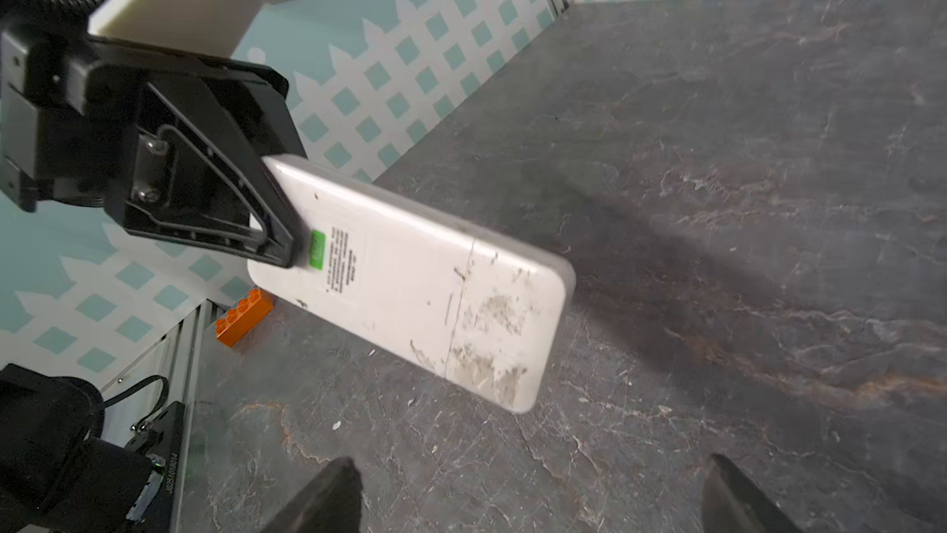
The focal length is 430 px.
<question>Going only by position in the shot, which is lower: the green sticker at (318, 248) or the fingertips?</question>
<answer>the fingertips</answer>
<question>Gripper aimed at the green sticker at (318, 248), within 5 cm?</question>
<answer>nope</answer>
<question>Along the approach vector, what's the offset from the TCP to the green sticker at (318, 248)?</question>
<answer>9.1 cm</answer>
